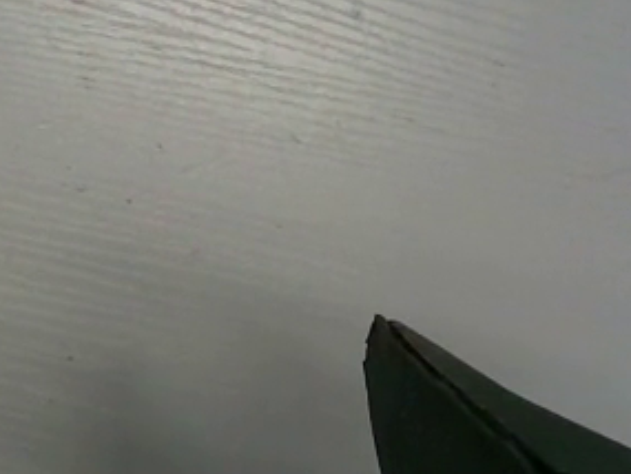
point (291,426) depth (millimeters) = 252
point (16,145) depth (millimeters) = 236
point (574,229) depth (millimeters) = 256
point (226,21) depth (millimeters) = 239
point (295,291) depth (millimeters) = 248
point (76,351) depth (millimeters) = 243
distance camera to point (339,109) (millimeters) = 245
